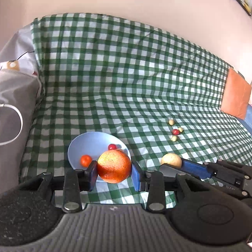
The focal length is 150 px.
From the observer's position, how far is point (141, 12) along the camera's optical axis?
66.5cm

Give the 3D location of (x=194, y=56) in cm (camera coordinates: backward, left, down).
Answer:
(-80.7, -46.3, -46.3)

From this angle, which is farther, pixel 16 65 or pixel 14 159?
pixel 16 65

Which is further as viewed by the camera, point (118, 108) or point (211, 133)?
point (211, 133)

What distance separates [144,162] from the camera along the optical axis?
46.7cm

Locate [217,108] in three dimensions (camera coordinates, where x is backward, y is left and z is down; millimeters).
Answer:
(-1027, -771, -148)

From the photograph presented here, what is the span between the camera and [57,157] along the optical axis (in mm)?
385

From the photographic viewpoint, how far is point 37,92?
1.639 ft

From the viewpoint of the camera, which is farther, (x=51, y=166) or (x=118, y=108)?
(x=118, y=108)

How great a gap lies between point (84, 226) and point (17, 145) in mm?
349

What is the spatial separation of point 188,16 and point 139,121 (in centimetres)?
83.1

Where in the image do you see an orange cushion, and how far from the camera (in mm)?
(236, 95), 997 mm

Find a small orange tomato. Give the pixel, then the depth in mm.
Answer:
[85,160], 380 mm

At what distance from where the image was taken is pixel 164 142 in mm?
578

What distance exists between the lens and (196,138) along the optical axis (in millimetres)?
659

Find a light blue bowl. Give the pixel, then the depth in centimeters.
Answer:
[87, 143], 45.6 centimeters

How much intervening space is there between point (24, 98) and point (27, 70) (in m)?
0.191

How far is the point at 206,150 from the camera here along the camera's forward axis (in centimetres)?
60.5

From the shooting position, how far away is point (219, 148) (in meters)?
0.645

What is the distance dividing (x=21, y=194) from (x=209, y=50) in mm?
1256
